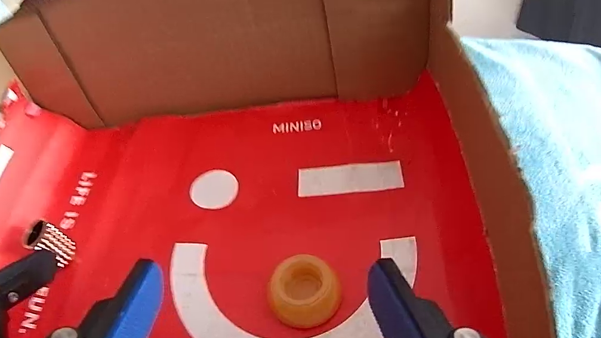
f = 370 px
Would you say the orange disc or the cardboard box at pixel <340, 4> is farther from the camera? Answer in a sentence.
Of the orange disc and the cardboard box at pixel <340, 4>, the more distant from the viewpoint is the cardboard box.
Estimate the orange disc's real width, not how big it looks in the image. Tell me briefly.
The estimated width of the orange disc is 3.4 cm.
